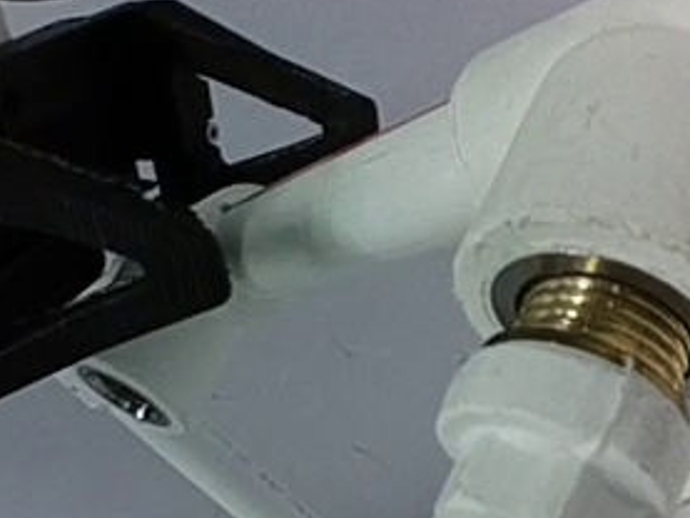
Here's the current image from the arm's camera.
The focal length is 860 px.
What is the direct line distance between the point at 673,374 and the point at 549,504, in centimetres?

2.0 centimetres

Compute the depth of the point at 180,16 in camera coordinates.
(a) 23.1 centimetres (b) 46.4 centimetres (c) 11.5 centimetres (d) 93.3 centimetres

(a)

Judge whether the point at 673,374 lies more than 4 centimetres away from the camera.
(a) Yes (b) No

(a)

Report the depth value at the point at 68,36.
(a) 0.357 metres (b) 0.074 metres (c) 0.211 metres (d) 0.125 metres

(c)

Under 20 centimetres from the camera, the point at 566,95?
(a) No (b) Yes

(b)

